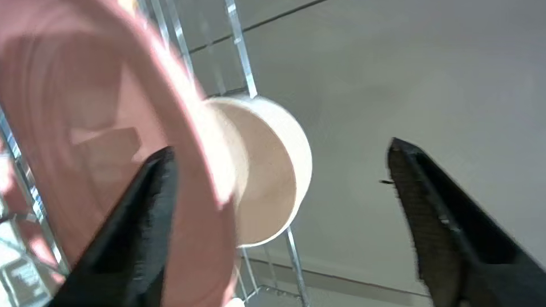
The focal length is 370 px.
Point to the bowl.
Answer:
(265, 169)

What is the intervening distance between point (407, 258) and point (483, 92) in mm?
175

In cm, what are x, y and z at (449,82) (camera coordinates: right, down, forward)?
(14.1, -5.6, 30.3)

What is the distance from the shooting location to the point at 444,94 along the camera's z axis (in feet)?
1.010

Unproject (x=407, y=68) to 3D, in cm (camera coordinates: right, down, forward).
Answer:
(11.3, -7.1, 31.9)

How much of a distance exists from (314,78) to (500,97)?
16.1 centimetres

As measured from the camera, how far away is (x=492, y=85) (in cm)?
28.6

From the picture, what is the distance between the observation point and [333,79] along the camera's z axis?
36.4 cm

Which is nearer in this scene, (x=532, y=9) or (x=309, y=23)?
(x=532, y=9)

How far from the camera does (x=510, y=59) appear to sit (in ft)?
0.897

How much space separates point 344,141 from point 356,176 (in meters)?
0.038

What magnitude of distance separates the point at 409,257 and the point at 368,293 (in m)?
0.071

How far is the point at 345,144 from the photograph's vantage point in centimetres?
37.7

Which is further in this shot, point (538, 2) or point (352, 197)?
point (352, 197)

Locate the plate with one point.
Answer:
[81,134]

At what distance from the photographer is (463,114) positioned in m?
0.304

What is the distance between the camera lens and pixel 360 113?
14.10 inches

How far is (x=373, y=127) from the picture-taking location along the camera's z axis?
1.163ft

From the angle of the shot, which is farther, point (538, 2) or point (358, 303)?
point (358, 303)
